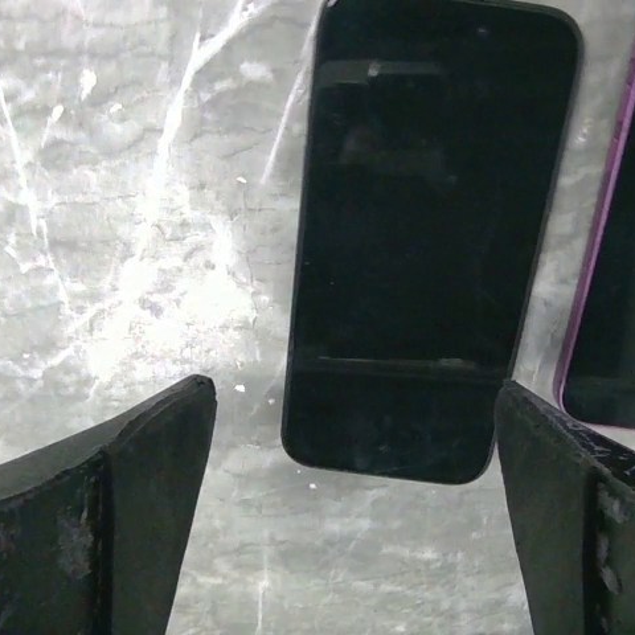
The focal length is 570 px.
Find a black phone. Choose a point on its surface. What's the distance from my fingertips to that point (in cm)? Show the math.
Where the fingertips would meet: pixel (353, 388), depth ≈ 14.9 cm
Black phone: pixel (442, 73), depth ≈ 15.7 cm
Forward = object depth - fingertip depth = 15.7 - 14.9 = 0.8 cm
Right of the fingertips ≈ 2.4 cm
Down from the fingertips ≈ -8.6 cm
Distance = √(forward² + right² + down²) = √(0.8² + 2.4² + (-8.6)²) = 9.0 cm
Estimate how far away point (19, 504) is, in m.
0.07
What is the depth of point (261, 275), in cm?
17.9
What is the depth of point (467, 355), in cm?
18.4
